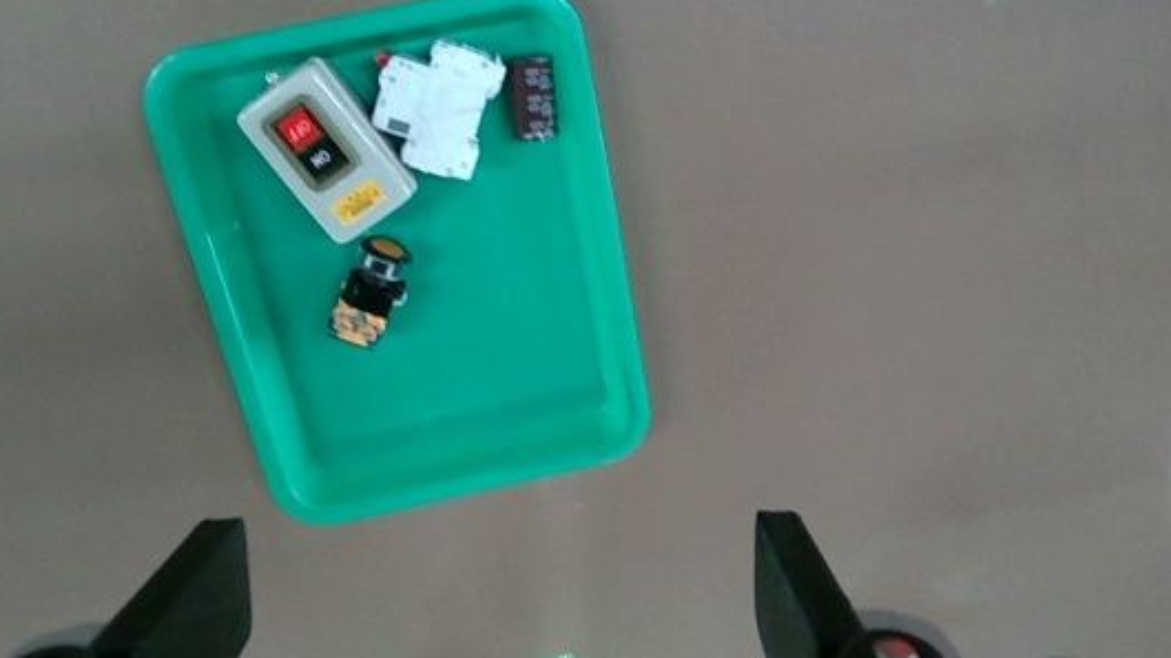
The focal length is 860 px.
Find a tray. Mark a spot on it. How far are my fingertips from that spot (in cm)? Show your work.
Where the fingertips would meet: at (506, 531), depth: about 16.4 cm
Tray: at (505, 379), depth: about 60.8 cm
Forward = object depth - fingertip depth = 60.8 - 16.4 = 44.4 cm
Right of the fingertips: about -2.8 cm
Down from the fingertips: about 6.0 cm
Straight-line distance = sqrt(forward^2 + right^2 + down^2) = sqrt(44.4^2 + (-2.8)^2 + 6.0^2) = 44.9 cm
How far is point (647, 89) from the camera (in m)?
0.563
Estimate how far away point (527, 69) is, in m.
0.523
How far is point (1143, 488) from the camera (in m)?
0.708
